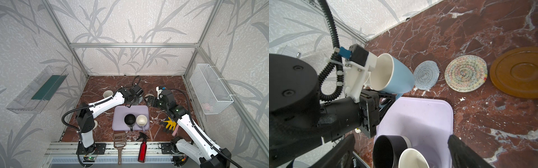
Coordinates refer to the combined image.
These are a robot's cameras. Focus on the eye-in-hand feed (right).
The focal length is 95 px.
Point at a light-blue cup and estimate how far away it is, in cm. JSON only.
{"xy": [400, 75], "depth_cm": 20.8}
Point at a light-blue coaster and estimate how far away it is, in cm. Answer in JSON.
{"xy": [427, 77], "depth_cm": 34.9}
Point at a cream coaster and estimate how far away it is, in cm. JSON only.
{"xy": [466, 73], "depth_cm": 27.4}
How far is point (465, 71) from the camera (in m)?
0.277
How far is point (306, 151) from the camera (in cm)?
11.9
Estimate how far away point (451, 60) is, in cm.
31.6
